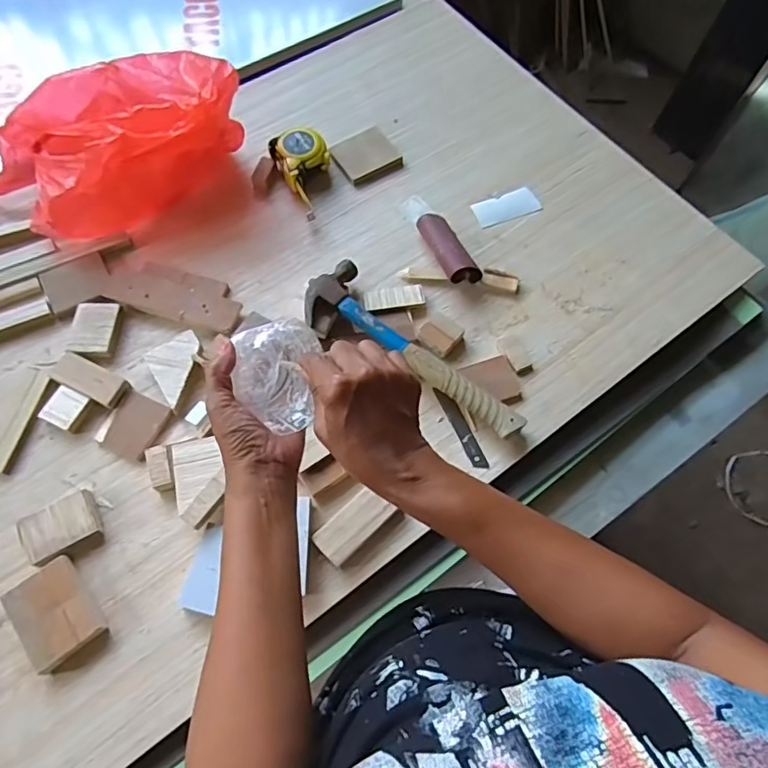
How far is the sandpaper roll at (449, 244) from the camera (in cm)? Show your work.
Opposite edges: (423, 214), (471, 283)
Actual size parallel to the image plane ≈ 10.4 cm
Size in the image = √((471 − 423)² + (283 − 214)²) = 84 px
Focal length ≈ 540 px
Depth = focal length × actual size / size in the image = 540 × 10.4 / 84 = 66.9 cm
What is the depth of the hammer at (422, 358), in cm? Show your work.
Opposite edges: (309, 281), (507, 437)
Actual size parallel to the image plane ≈ 28.0 cm
Size in the image = √((507 − 309)² + (437 − 281)²) = 252 px
Depth = focal length × actual size / size in the image = 540 × 28.0 / 252 = 60.0 cm
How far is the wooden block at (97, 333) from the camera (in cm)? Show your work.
Opposite edges: (94, 302), (94, 358)
Actual size parallel to the image plane ≈ 6.5 cm
Size in the image = 358 − 302 = 56 px
Depth = focal length × actual size / size in the image = 540 × 6.5 / 56 = 62.7 cm
